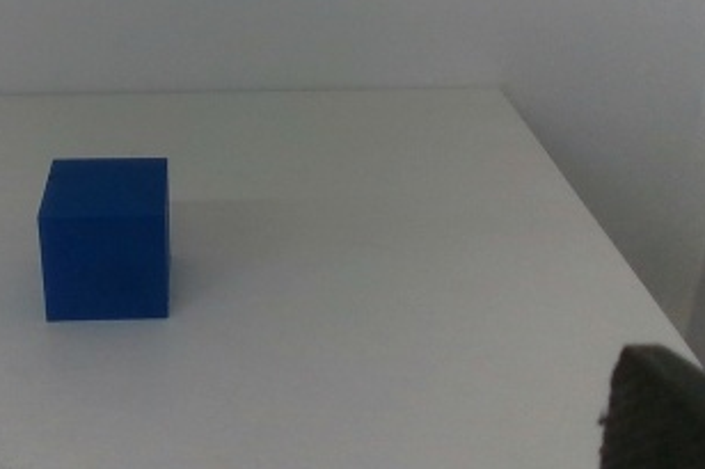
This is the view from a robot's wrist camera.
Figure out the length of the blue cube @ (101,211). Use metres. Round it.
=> 0.07
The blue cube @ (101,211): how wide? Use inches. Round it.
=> 2
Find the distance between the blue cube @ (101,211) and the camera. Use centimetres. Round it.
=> 41
